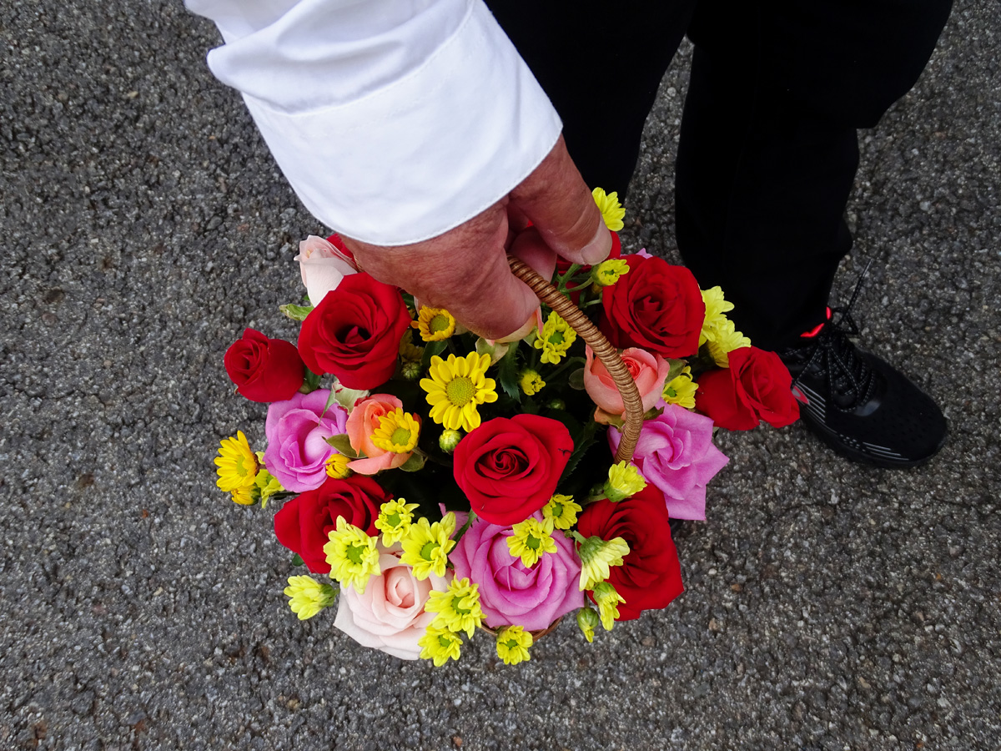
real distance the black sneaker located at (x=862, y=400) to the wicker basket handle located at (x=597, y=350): 40 cm
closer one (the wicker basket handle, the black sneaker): the wicker basket handle
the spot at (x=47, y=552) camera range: 67 cm
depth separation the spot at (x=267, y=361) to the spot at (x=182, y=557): 25 cm
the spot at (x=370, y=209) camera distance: 31 cm
